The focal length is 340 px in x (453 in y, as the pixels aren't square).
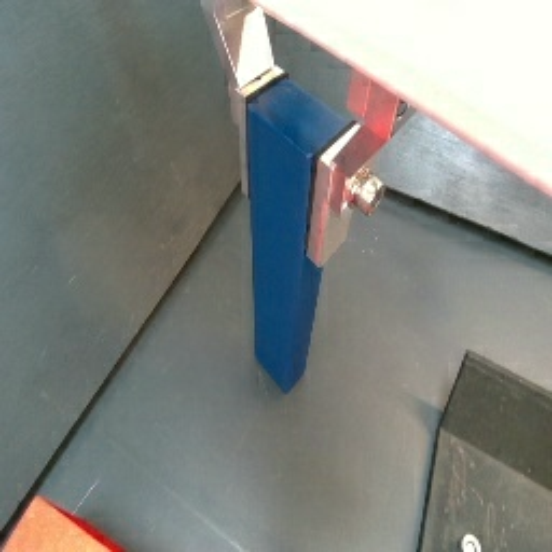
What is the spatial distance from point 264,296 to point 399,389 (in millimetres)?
110

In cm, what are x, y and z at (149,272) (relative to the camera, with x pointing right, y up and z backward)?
(-9.0, 0.3, -25.4)

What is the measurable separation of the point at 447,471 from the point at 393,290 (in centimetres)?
10.6

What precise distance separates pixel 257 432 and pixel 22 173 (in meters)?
0.190

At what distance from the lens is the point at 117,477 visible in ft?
0.676

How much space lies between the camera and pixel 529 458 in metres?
0.195

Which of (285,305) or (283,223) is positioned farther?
(285,305)

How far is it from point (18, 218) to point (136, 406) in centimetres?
11.4

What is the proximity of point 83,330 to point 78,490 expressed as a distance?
73 mm

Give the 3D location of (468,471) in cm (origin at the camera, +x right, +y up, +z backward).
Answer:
(11.9, -8.6, -19.9)

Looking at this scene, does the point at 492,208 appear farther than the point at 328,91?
No

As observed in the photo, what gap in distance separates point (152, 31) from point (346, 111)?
177 mm

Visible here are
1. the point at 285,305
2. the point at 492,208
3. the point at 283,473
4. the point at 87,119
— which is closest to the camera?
the point at 285,305

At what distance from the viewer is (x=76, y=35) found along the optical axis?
0.232m

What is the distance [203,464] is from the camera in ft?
0.686

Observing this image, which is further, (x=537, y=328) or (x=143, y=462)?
(x=537, y=328)

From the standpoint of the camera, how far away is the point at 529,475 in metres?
0.196

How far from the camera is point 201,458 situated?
0.211 m

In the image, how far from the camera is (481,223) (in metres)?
0.286

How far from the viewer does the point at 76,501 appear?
20.0 cm

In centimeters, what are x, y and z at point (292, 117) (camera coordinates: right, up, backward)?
(0.9, 4.8, -13.5)

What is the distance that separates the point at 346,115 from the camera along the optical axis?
0.320 meters

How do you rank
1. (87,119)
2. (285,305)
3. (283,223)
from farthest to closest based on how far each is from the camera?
(87,119) > (285,305) > (283,223)
